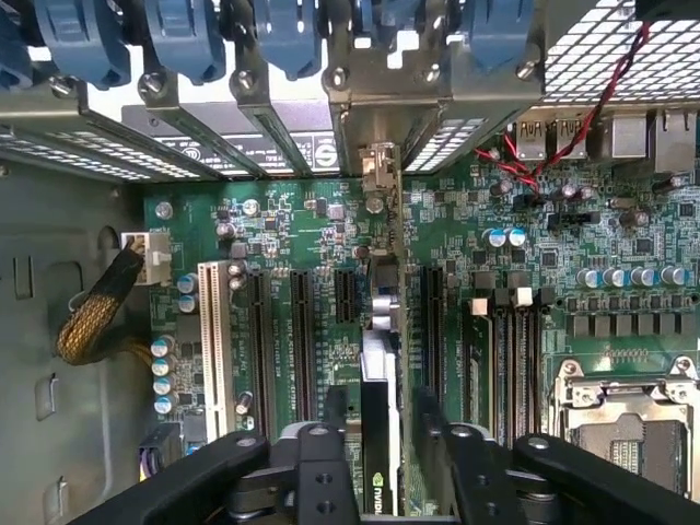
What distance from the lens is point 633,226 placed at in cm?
19.8

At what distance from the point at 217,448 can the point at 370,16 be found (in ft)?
0.338

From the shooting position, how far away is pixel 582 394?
0.666 feet

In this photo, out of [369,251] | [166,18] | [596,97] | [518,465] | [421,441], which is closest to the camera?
[166,18]

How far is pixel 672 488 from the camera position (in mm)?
211

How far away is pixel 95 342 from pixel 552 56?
166 mm

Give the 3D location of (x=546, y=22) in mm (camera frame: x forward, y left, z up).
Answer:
(91, -42, 52)

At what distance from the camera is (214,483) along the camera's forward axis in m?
0.092

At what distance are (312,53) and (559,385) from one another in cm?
19.1

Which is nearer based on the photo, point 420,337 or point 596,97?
point 596,97

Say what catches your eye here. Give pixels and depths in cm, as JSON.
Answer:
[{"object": "motherboard", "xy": [286, 234], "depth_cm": 20.3}]

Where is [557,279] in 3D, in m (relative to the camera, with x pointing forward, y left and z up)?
(0.205, -0.098, -0.006)

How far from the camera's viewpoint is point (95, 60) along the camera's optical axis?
0.082m

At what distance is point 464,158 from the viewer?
200 mm

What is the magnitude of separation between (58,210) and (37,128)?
62mm

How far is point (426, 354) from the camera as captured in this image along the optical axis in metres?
0.206

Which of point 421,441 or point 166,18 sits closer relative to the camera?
point 166,18

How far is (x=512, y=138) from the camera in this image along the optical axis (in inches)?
7.38
